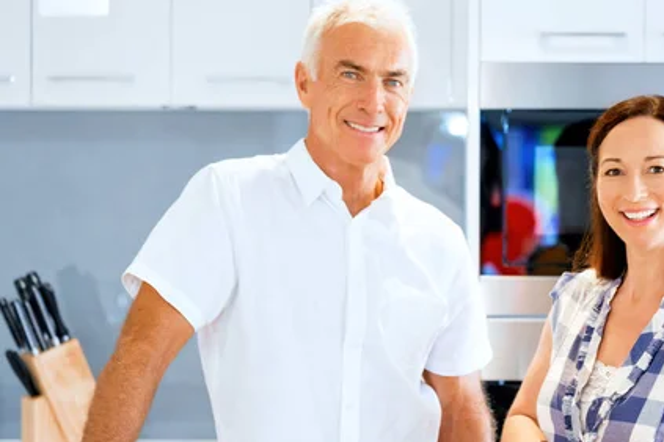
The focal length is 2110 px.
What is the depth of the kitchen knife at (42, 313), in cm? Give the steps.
Edge pixels: (27, 276), (50, 348)
True size across the view ~ 14.2 cm
Apparent size = sqrt((50 - 27)**2 + (348 - 276)**2) = 76 px
Distance = focal length * true size / apparent size = 2110 * 14.2 / 76 = 394.2 cm
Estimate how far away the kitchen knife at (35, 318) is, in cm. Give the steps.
Edge pixels: (20, 277), (46, 349)
True size across the view ~ 14.4 cm
Apparent size = sqrt((46 - 20)**2 + (349 - 277)**2) = 77 px
Distance = focal length * true size / apparent size = 2110 * 14.4 / 77 = 394.6 cm
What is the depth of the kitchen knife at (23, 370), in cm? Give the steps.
Edge pixels: (8, 349), (36, 396)
True size across the view ~ 10.2 cm
Apparent size = sqrt((36 - 8)**2 + (396 - 349)**2) = 55 px
Distance = focal length * true size / apparent size = 2110 * 10.2 / 55 = 391.3 cm
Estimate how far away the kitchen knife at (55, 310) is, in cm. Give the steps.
Edge pixels: (43, 282), (65, 342)
True size across the view ~ 12.0 cm
Apparent size = sqrt((65 - 43)**2 + (342 - 282)**2) = 64 px
Distance = focal length * true size / apparent size = 2110 * 12.0 / 64 = 395.6 cm
